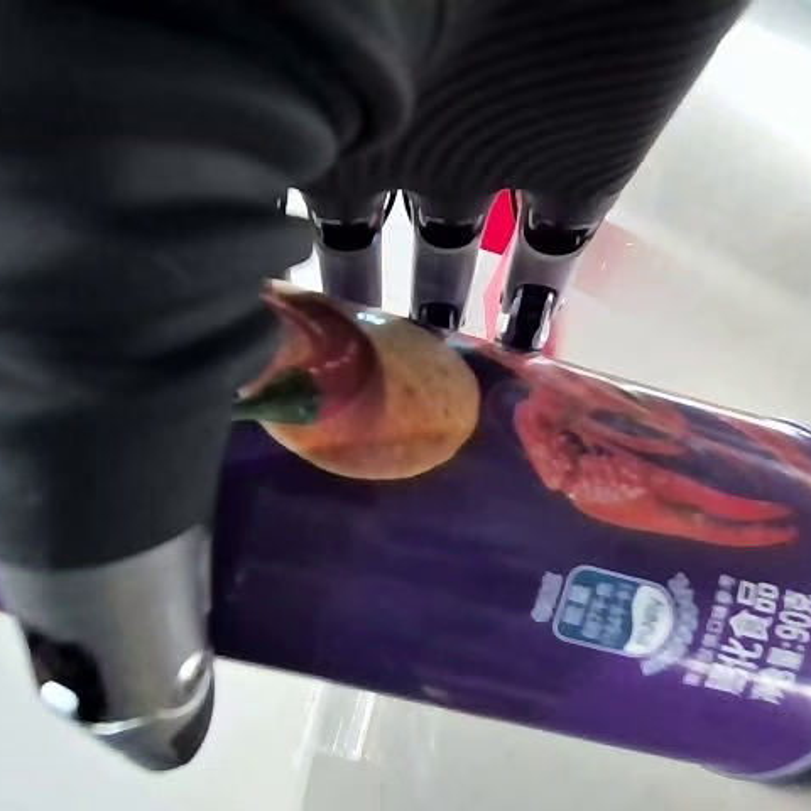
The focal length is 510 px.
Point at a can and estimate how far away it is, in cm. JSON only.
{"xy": [465, 524], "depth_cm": 9.0}
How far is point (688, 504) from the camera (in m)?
0.101
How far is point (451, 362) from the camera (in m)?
0.103
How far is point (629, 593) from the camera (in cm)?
9.2
